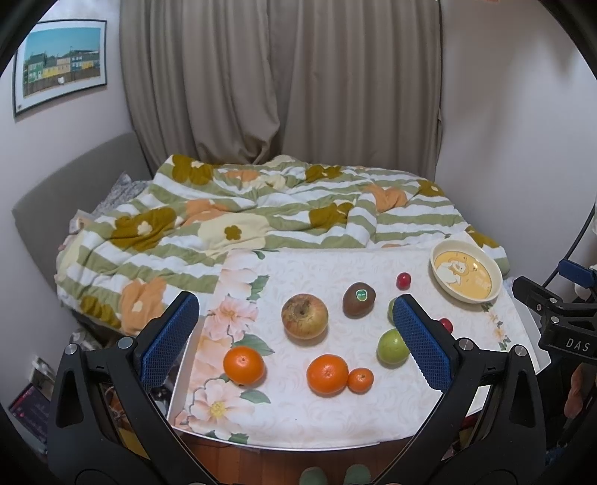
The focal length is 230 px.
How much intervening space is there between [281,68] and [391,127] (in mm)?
809

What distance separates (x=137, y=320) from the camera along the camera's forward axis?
0.552 m

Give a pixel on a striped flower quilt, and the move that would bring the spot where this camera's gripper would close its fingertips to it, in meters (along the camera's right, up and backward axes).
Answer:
(261,220), offset (-0.138, 0.063, -0.754)

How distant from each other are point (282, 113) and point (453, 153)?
1.109 m

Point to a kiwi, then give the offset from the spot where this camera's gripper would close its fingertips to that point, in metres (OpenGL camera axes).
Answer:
(359, 299), offset (0.103, -0.084, -0.227)

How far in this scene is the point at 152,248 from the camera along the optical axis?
31.53 inches

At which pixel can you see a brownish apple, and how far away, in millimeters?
(305,316), 315 millimeters

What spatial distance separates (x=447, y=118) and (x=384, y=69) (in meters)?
0.505

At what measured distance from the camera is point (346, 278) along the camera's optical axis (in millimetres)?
446

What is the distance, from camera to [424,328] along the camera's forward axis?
78 millimetres

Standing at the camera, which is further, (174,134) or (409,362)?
(174,134)

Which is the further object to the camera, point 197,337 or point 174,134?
point 174,134

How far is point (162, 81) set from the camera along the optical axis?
108.9 centimetres

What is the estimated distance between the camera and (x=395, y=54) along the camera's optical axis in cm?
104.4

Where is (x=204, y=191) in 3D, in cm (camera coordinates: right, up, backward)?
(-44.6, 17.3, -103.4)

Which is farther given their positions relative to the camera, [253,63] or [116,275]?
[253,63]

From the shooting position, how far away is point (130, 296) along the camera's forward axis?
1.976 ft

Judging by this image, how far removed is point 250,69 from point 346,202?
94.6cm

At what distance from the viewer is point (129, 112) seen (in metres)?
1.187

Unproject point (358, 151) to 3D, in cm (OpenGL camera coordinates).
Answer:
(41.5, 51.8, -146.6)
